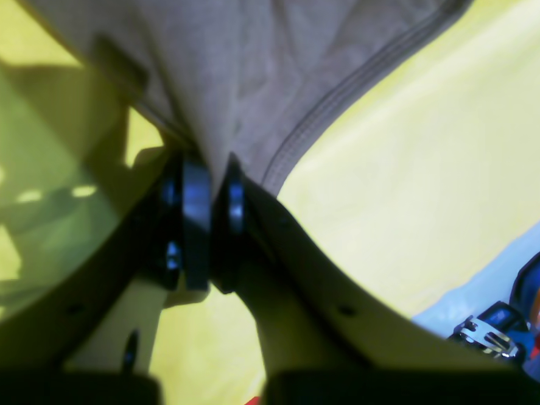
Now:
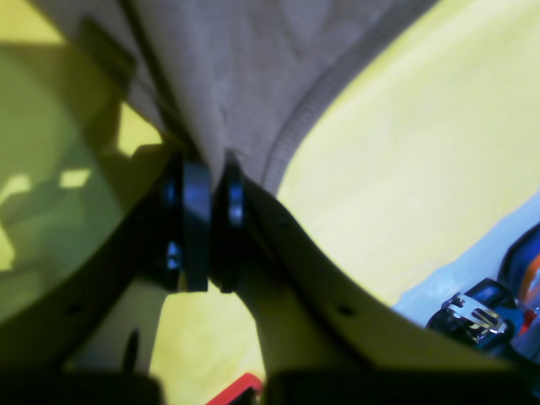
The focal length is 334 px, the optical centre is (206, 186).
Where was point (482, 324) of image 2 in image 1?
[495, 349]
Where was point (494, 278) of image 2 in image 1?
[506, 301]
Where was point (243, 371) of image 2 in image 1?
[249, 396]
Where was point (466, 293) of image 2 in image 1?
[479, 317]
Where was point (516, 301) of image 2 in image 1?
[528, 324]
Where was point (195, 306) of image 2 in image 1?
[200, 319]
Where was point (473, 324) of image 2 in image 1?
[486, 348]
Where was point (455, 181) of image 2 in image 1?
[461, 201]
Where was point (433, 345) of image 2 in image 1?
on the gripper
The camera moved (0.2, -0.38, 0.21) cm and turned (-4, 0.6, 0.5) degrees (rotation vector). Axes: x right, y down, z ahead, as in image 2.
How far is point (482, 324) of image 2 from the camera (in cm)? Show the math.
Same point in image 1: (495, 349)
Lens distortion: small
With the camera's turn undone = (495, 349) rotated by (4, -0.6, -0.5) degrees = (482, 317)
Shift in y = 317 - 324 = -7 px, too small to triangulate
Estimated depth ~ 28.9 cm
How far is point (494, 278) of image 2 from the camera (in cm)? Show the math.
Same point in image 1: (506, 301)
Lens distortion: small
With the camera's turn undone = (506, 301) rotated by (4, -0.6, -0.5) degrees = (494, 272)
Shift in y = 272 - 278 = -6 px, too small to triangulate
Estimated depth ~ 33.7 cm
